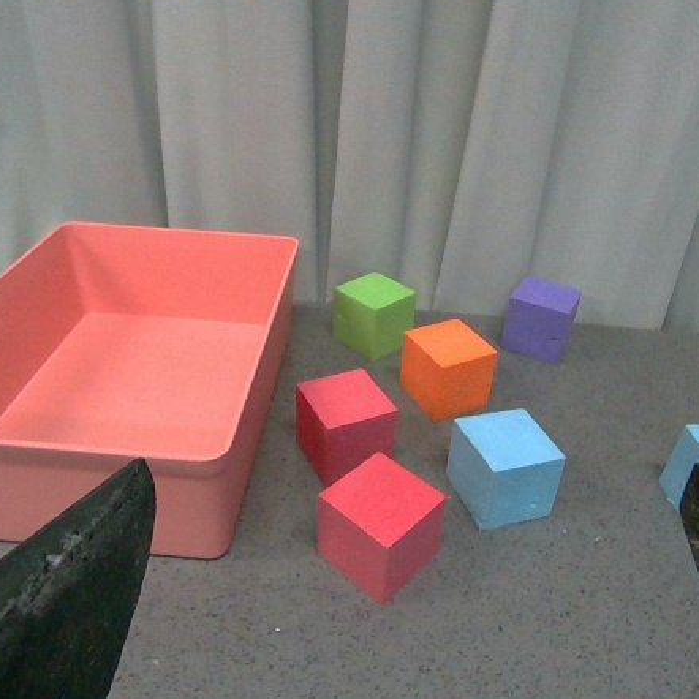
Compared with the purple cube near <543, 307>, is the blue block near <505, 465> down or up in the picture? Down.
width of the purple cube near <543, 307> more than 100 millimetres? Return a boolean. False
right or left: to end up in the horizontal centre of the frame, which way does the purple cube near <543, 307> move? Left.
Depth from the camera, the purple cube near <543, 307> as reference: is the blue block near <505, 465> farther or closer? Closer.
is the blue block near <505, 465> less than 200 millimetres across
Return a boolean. True
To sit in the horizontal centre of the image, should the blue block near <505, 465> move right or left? Left.
